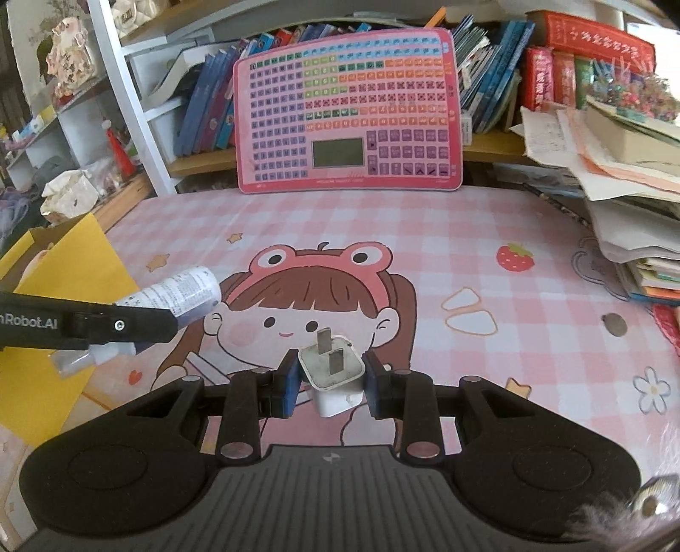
How far is pixel (206,519) from me, looking through this camera, in centimeters? No need to be exact. Tell me briefly.
Answer:
Looks like 4 cm.
How far is pixel (414,273) from me, looking through this camera, in centimeters? No need to be exact. Tell me briefly.
Answer:
About 27 cm.
Less than 10 cm between the lens and pixel (353,343)?
Answer:
no
